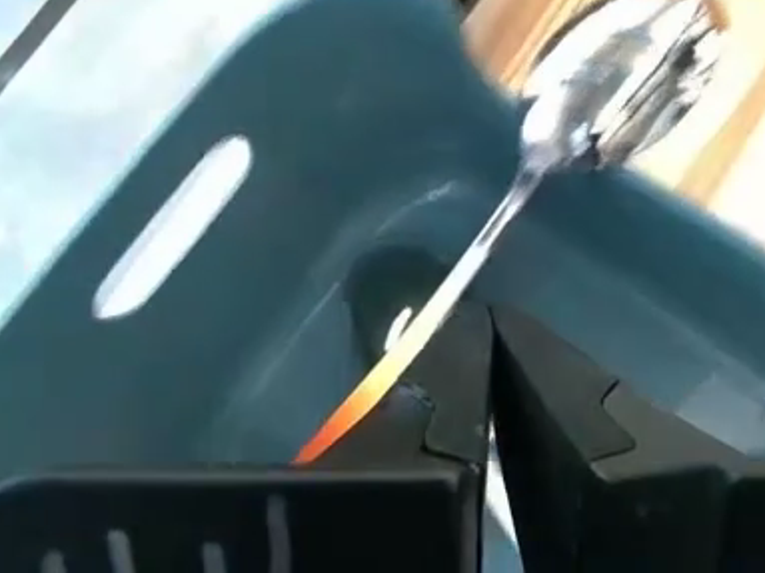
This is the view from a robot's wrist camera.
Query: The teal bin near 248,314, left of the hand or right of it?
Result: Left, no doubt.
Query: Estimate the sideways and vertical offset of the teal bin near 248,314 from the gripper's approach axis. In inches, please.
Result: Go 2.4 in left and 1.1 in down.
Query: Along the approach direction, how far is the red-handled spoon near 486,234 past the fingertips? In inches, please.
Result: 1.8 in or so.
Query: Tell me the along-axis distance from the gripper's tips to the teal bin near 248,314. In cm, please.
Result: The teal bin near 248,314 is 6.0 cm ahead.
